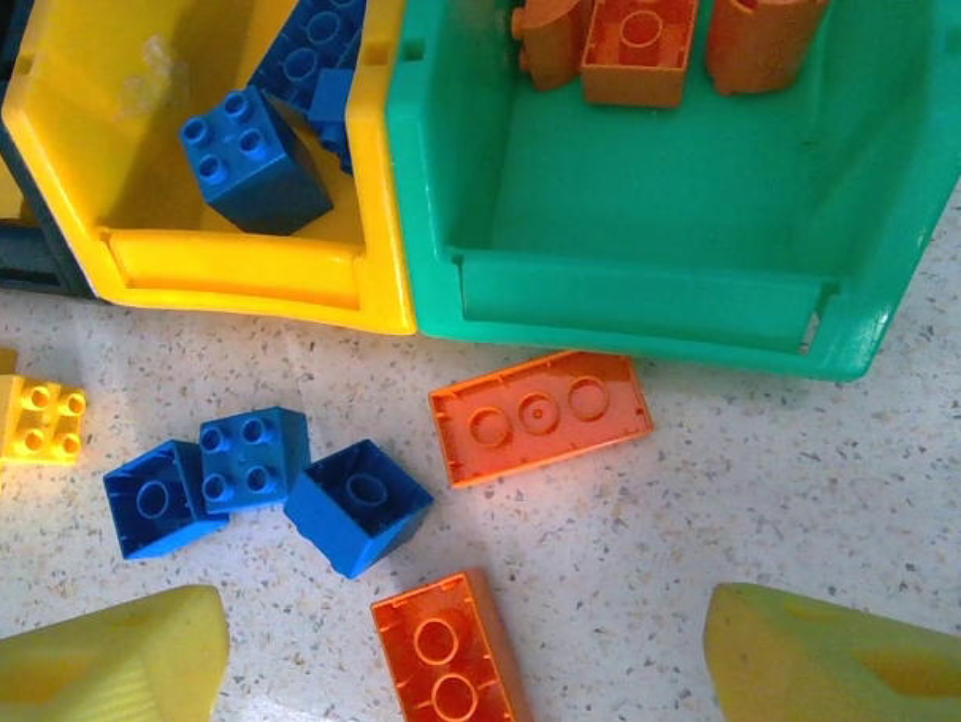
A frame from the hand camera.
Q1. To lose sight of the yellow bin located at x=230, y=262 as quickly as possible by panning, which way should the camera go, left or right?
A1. right

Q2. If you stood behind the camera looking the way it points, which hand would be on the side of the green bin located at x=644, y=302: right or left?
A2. right

